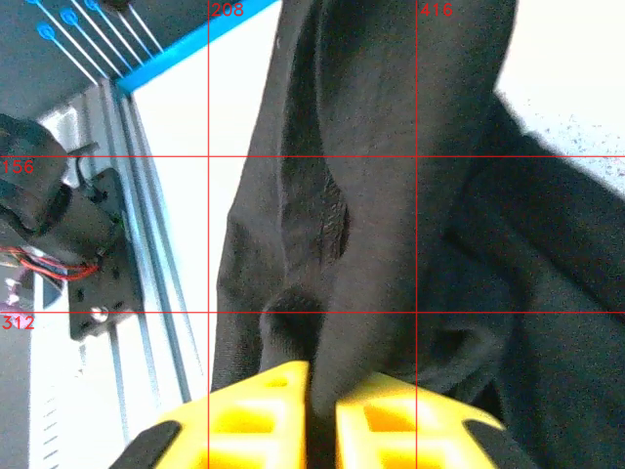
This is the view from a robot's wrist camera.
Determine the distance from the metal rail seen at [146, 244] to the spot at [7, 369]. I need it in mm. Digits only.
167
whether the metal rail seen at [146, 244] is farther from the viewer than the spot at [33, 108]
No
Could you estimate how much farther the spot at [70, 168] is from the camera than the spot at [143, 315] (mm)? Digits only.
133
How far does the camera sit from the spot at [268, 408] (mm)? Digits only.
71
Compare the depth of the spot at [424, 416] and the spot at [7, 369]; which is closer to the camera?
spot at [424, 416]
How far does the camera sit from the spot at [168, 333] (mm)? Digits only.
313
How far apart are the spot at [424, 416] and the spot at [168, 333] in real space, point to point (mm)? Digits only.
287
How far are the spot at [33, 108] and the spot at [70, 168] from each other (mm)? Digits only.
186
